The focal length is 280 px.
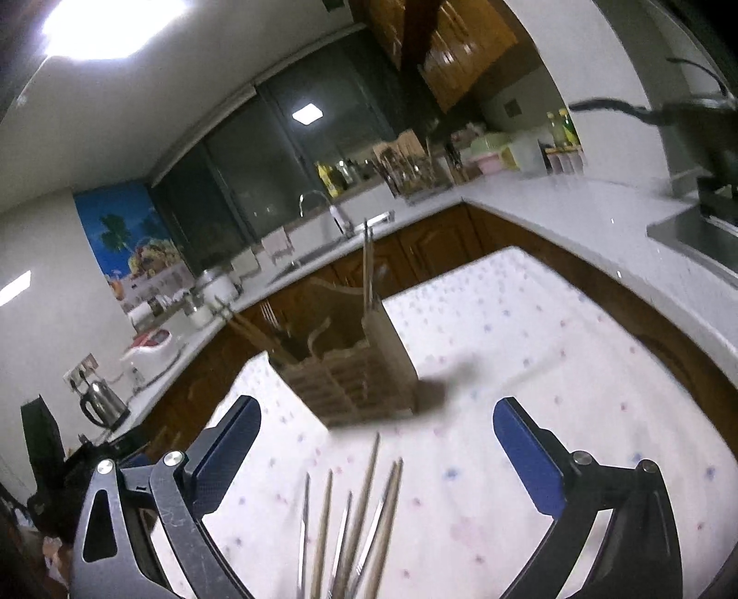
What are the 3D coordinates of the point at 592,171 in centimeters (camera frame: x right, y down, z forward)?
(62.7, -42.0, 55.7)

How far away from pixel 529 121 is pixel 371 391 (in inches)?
59.90

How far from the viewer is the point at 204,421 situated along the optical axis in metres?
1.095

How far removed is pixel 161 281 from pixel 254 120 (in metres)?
1.461

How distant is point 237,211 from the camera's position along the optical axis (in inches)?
78.27

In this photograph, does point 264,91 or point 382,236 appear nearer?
point 382,236

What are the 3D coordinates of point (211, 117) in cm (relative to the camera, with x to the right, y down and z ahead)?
(-130.3, -158.5, 156.2)

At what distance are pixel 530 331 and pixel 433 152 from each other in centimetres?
150.8

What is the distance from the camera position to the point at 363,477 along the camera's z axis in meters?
0.282

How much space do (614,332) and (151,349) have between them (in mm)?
1533

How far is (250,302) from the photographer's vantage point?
1.503 meters

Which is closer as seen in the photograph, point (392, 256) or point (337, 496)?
point (337, 496)

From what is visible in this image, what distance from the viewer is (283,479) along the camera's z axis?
1.066ft

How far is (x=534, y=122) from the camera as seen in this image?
99.8 cm

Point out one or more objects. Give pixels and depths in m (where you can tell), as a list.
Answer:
- dotted white tablecloth (531, 350): 0.315 m
- kettle (102, 406)
- wooden utensil holder (355, 373): 0.317 m
- white countertop (568, 208): 0.494 m

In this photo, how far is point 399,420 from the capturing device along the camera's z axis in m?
0.335

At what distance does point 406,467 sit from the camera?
10.61 inches

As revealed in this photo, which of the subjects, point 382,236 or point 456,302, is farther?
point 382,236
